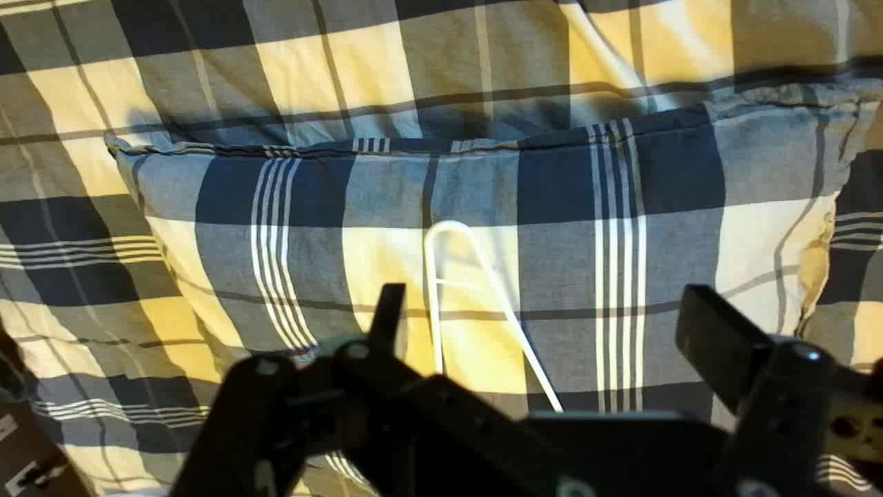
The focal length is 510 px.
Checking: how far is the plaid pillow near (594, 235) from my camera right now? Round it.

40 cm

